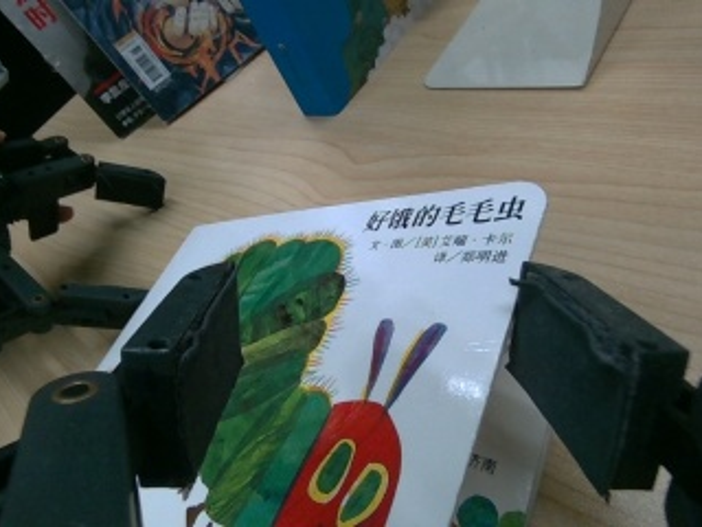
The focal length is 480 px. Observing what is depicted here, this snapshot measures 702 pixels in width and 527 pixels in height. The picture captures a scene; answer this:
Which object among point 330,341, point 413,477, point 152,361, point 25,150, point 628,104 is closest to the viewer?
point 152,361

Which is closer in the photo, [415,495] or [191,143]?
[415,495]

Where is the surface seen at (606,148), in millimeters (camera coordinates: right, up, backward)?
(98, 44, -186)

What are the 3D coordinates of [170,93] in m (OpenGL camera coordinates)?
(-0.141, 0.133, -0.366)

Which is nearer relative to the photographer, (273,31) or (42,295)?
(42,295)

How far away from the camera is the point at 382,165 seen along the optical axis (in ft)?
0.769

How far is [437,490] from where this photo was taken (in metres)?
0.083

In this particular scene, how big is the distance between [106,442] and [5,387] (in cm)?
26.5

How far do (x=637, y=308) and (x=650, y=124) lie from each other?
82mm

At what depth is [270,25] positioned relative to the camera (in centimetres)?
24.3

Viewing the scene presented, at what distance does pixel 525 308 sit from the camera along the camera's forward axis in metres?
0.093

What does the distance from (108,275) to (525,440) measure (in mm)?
244

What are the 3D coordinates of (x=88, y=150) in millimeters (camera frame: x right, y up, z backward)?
(-234, 101, -416)

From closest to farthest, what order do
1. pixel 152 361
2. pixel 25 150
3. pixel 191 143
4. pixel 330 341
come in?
pixel 152 361, pixel 330 341, pixel 25 150, pixel 191 143

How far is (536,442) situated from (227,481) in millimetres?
86

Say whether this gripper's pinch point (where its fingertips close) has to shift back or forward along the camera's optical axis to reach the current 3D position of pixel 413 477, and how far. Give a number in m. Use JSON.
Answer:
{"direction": "back", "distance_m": 0.026}

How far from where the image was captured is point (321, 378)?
0.125 metres

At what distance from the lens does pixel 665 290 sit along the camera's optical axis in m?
0.145

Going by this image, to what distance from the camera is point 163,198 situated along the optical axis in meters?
0.302

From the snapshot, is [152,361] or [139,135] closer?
[152,361]

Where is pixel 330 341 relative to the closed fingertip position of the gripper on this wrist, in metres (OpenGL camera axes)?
(-0.011, -0.015, -0.020)

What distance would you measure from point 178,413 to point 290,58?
0.760 ft

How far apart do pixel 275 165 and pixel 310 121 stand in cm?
3.7

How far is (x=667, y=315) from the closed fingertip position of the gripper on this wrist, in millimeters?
92

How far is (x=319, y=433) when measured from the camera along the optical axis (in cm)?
12.4

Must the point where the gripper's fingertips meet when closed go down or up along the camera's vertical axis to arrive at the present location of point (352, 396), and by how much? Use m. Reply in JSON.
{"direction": "down", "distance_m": 0.024}

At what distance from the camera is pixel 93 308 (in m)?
0.217
